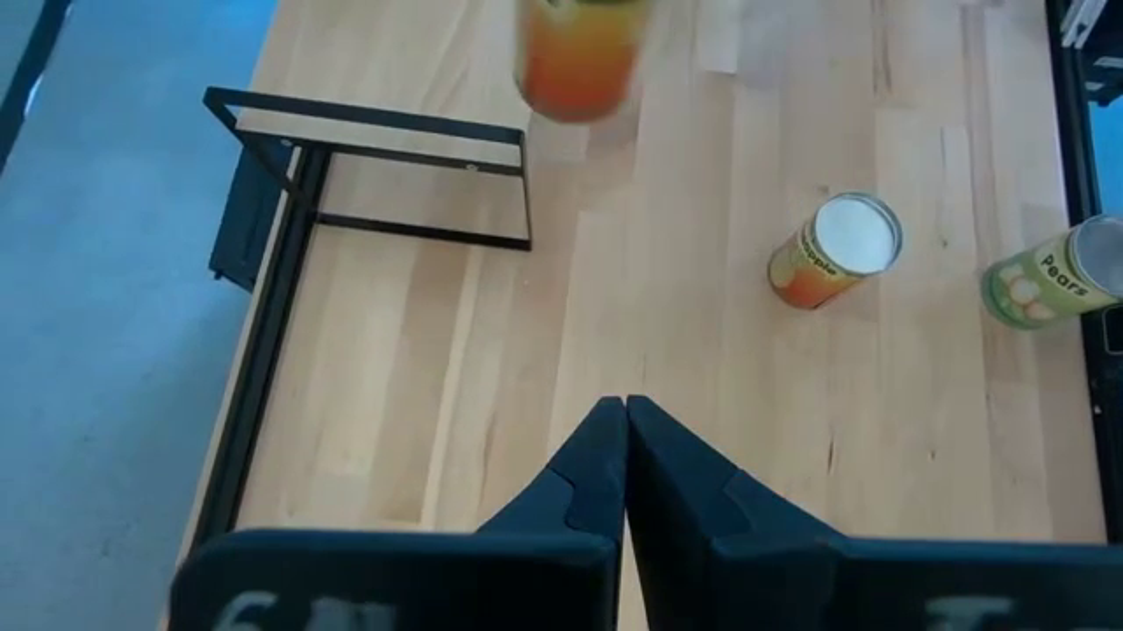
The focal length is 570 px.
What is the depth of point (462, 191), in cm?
53.5
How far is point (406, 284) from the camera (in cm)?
50.9
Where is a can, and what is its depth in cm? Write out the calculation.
Pixel: (839, 251)
Endpoints: (788, 303), (886, 205)
Apparent size = sqrt((886 - 788)^2 + (303 - 205)^2) = 139 px
Real size: about 11.0 cm
Depth = focal length * real size / apparent size = 570 * 11.0 / 139 = 45.1 cm
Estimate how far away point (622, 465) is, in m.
0.076
